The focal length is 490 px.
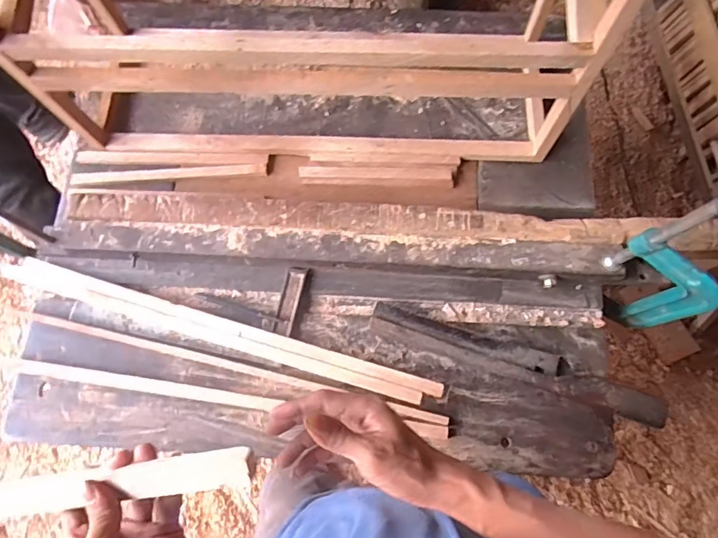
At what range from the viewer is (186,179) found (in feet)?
2.408

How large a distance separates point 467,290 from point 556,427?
20.8 cm

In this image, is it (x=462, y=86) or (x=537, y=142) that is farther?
(x=537, y=142)

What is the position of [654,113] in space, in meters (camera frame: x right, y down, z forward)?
(0.889, -0.469, 1.451)

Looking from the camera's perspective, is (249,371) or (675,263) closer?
(675,263)

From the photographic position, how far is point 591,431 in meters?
0.627

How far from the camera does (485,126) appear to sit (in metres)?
0.747

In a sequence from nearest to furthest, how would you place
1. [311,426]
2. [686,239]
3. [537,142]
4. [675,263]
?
[311,426] → [675,263] → [686,239] → [537,142]

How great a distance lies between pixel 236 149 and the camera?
72.8cm

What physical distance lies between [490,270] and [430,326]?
0.109m

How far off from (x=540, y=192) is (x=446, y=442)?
0.380m

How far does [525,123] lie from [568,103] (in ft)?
0.514

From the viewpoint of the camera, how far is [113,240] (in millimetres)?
659

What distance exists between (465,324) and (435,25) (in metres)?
0.496

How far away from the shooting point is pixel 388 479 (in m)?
0.368

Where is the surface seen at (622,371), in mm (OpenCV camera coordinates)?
(701, 272, 1292)

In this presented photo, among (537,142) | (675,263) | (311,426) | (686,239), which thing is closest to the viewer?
(311,426)

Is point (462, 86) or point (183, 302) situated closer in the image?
point (462, 86)

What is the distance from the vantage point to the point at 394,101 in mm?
763

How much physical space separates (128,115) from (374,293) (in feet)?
1.562

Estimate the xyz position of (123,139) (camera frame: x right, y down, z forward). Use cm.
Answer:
(-35.4, -19.6, 73.7)

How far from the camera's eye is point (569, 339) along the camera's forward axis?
65.2cm

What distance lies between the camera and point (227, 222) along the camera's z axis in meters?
0.655
